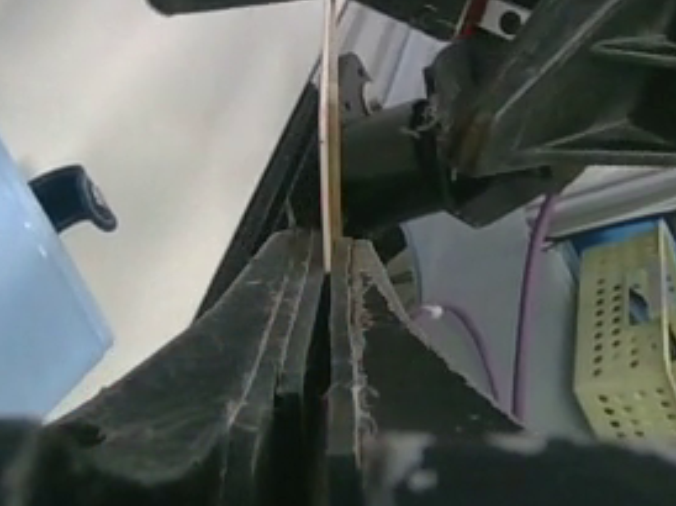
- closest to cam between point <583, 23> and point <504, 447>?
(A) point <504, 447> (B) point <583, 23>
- (A)
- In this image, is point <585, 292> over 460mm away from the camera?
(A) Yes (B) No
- (A)
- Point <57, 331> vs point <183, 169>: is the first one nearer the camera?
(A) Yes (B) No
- (A)
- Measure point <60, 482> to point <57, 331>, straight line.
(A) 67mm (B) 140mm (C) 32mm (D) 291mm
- (D)
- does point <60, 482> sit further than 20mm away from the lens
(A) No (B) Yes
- (B)
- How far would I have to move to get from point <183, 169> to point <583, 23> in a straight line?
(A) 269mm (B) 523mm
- (A)
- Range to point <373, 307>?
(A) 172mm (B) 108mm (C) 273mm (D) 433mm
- (B)
